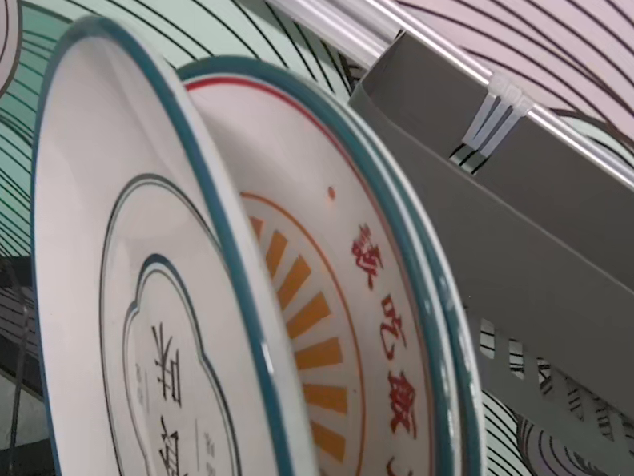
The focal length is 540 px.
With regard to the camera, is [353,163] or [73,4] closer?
[353,163]

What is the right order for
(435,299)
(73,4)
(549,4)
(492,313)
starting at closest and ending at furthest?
(435,299) < (492,313) < (549,4) < (73,4)

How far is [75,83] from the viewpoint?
15.1 centimetres

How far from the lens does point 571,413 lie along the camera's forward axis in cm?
19.7

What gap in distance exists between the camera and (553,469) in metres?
0.408

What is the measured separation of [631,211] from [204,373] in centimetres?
23.2

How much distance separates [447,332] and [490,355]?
0.320 feet

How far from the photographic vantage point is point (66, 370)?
8.10 inches

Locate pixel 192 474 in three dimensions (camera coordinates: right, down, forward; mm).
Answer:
(-36, 65, 158)

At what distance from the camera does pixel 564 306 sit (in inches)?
6.81

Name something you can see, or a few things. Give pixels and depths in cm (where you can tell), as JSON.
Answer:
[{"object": "upright sunburst plate", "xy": [368, 357]}, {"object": "white teal-edged plate", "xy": [162, 357], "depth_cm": 16.4}]

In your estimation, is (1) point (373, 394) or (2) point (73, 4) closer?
(1) point (373, 394)

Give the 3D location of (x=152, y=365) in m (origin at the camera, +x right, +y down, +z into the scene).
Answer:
(-0.052, 0.038, 0.170)

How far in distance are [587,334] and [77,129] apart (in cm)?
17.0

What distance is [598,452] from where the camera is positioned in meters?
0.199

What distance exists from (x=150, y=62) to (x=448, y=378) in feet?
0.266

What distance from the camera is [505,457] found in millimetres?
417

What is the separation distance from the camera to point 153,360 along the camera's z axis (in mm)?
170
